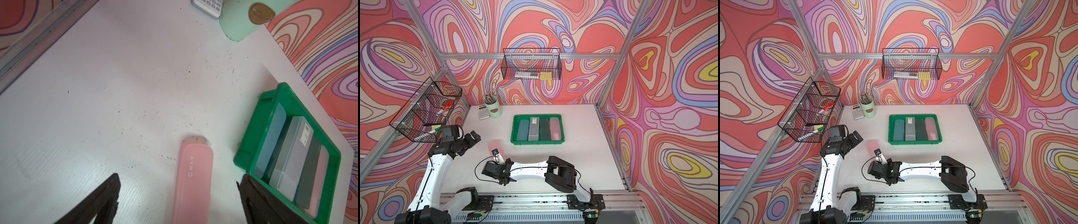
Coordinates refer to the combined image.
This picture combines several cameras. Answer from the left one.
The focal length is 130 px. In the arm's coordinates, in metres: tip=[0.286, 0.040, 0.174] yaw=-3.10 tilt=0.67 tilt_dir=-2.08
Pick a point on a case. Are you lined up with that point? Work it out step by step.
Case: pixel (193, 174)
Where the gripper would land if lowered vertically: (147, 145)
Gap right in the picture: about 0.099 m
Gap up in the picture: about -0.064 m
Picture right, in the arm's axes = (cos(yaw), sin(yaw)) = (cos(-3.10), sin(-3.10)) = (-0.999, -0.042)
Picture up, in the arm's axes = (-sin(yaw), cos(yaw)) = (0.042, -0.999)
Move = gap right * picture right + gap up * picture up = 0.099 * (-0.999, -0.042) + (-0.064) * (0.042, -0.999) = (-0.102, 0.060) m
Target = tip + move = (0.286, 0.040) + (-0.102, 0.060) = (0.184, 0.100) m
Distance to move = sqrt((-0.102)^2 + 0.060^2) = 0.118 m
Lined up (within 0.02 m)? 0.118 >= 0.02, so no
